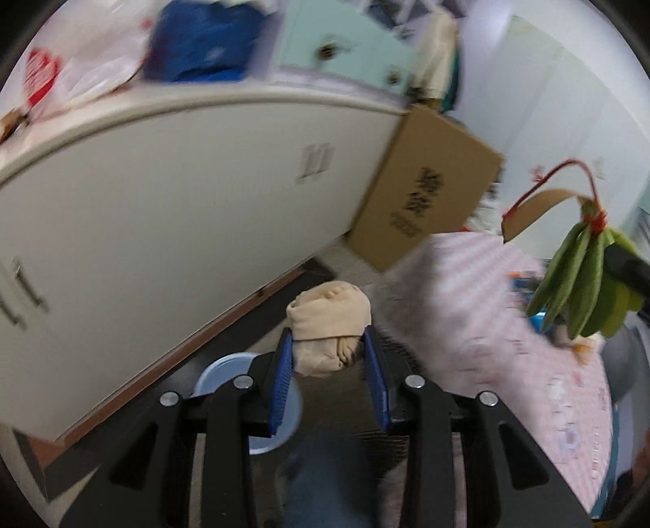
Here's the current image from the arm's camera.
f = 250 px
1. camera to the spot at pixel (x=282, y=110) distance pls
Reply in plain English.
The distance from the camera to the spot at pixel (x=282, y=110) is 445 millimetres.
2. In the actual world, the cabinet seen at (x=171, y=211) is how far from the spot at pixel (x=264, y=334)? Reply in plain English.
In the real scene, the cabinet seen at (x=171, y=211) and the spot at pixel (x=264, y=334) are separated by 612 millimetres, point to point.
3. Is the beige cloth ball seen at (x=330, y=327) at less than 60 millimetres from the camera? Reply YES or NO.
NO
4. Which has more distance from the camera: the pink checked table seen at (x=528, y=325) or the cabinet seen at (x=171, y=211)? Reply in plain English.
Between the cabinet seen at (x=171, y=211) and the pink checked table seen at (x=528, y=325), the object deeper in the scene is the cabinet.
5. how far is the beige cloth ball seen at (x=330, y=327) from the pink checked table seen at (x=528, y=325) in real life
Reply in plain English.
Measured in 3D, the distance from the pink checked table seen at (x=528, y=325) to the beige cloth ball seen at (x=330, y=327) is 289 millimetres.
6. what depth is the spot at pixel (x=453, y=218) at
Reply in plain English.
Seen from the camera, the spot at pixel (x=453, y=218) lies at a depth of 967 millimetres.
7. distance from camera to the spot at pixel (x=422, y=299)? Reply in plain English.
The z-distance from the camera to the spot at pixel (x=422, y=299) is 244 millimetres.
